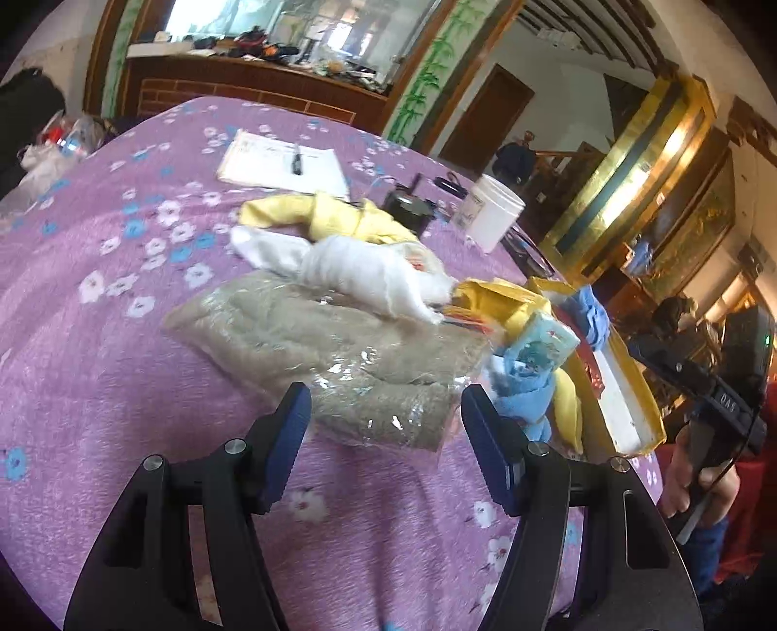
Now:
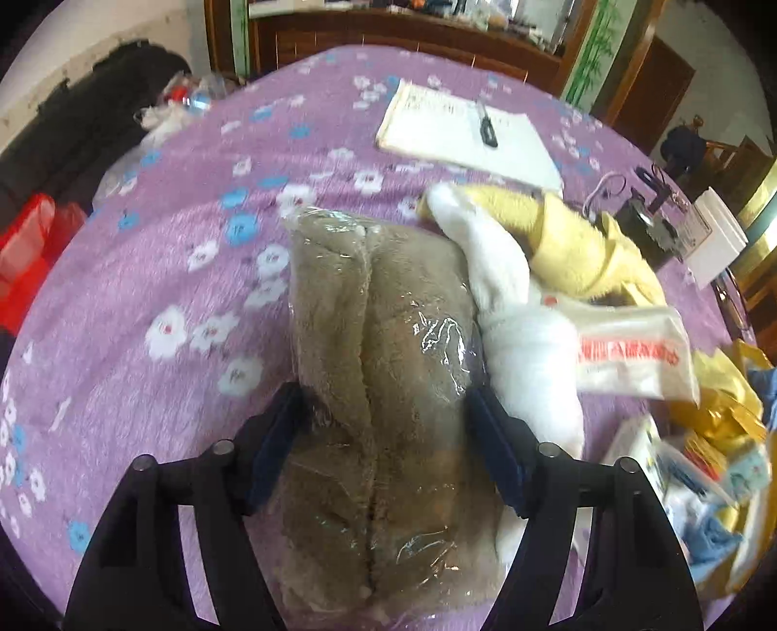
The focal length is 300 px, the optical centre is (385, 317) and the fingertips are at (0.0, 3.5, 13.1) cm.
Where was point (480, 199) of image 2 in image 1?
[277, 202]
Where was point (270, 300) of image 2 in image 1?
[156, 266]
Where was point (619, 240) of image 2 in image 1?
[370, 210]
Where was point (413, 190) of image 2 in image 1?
[240, 203]
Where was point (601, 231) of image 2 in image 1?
[358, 208]
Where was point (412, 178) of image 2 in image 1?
[239, 196]
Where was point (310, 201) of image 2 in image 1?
[177, 211]
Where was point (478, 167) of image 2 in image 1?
[285, 188]
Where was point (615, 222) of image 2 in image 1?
[371, 202]
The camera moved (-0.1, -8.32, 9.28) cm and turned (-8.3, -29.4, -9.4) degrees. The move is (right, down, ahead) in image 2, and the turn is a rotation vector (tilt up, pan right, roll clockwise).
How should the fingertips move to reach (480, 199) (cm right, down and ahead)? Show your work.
Match in image 1: (277, 202)
Lens distortion: too large to triangulate
Depth: about 15.8 cm
Right of the camera: about 5.5 cm
Down from the camera: about -6.8 cm
Offset = (right, down, depth) - fingertips = (5.5, -6.8, 15.8) - (0.0, 3.5, 13.1) = (5.5, -10.3, 2.7) cm
Between the fingers? no
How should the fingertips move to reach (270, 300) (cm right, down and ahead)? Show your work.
Match in image 1: (156, 266)
Lens distortion: too large to triangulate
Depth: about 14.4 cm
Right of the camera: about -5.8 cm
Down from the camera: about -0.8 cm
Offset = (right, down, depth) - fingertips = (-5.8, -0.8, 14.4) - (0.0, 3.5, 13.1) = (-5.8, -4.3, 1.3) cm
Between the fingers? no
